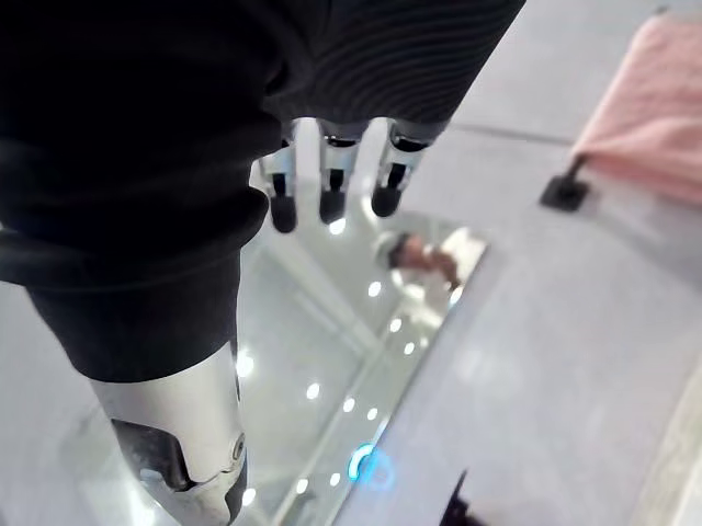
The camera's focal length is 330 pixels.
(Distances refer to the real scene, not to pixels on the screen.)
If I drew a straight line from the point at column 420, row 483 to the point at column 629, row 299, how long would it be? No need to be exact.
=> 402 millimetres.
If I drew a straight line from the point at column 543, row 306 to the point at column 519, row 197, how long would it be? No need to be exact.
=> 212 millimetres.
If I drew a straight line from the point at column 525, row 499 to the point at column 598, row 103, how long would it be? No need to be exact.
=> 674 millimetres.
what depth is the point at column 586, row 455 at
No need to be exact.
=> 421 millimetres.
